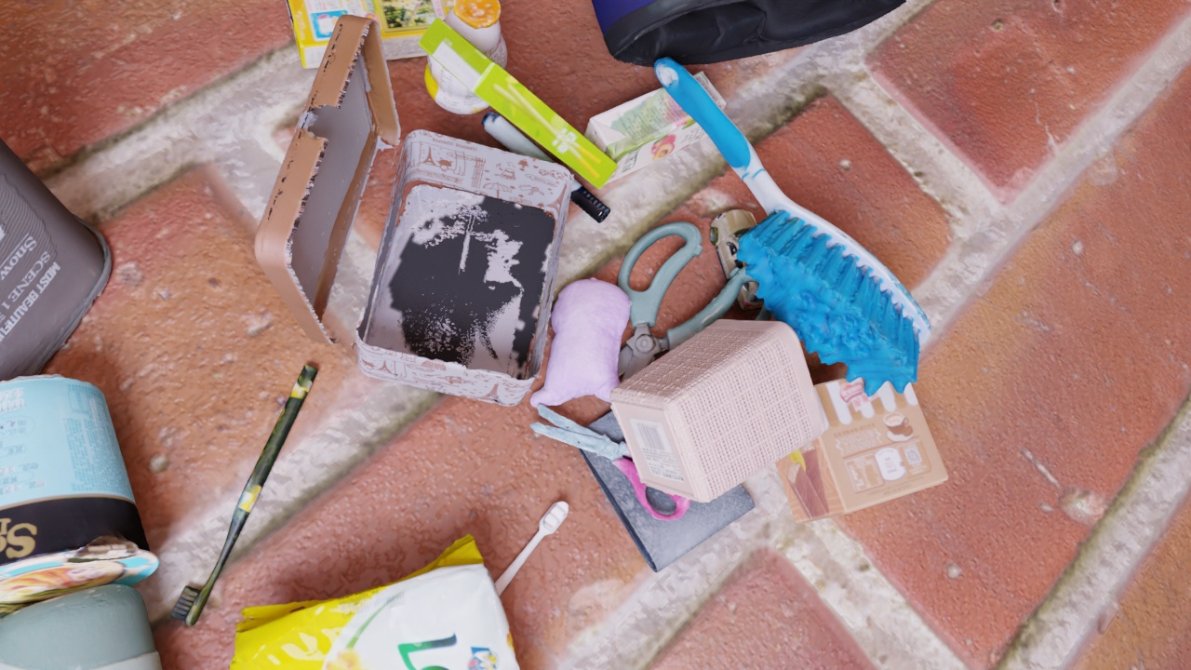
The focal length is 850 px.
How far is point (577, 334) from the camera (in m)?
0.633
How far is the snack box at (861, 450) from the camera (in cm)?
65.8
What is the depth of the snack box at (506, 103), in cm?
63.9
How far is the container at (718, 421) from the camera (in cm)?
59.3
